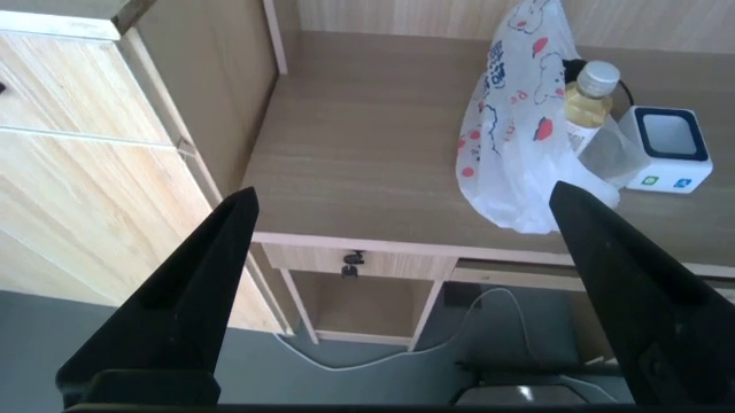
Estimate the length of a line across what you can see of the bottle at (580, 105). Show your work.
True size: about 5.0 cm
Opposite edges: (565, 101), (608, 113)
Size in pixels = sqrt((608 - 565)^2 + (113 - 101)^2) = 45 px
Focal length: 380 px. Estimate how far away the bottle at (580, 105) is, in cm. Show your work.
Distance from the camera = focal length * true size / size in pixels = 380 * 5.0 / 45 = 42.2 cm
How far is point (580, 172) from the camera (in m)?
0.406
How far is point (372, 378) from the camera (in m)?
1.066
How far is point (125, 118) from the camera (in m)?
0.406
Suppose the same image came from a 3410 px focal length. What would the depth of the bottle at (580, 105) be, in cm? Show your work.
Distance from the camera = focal length * true size / size in pixels = 3410 * 5.0 / 45 = 378.9 cm
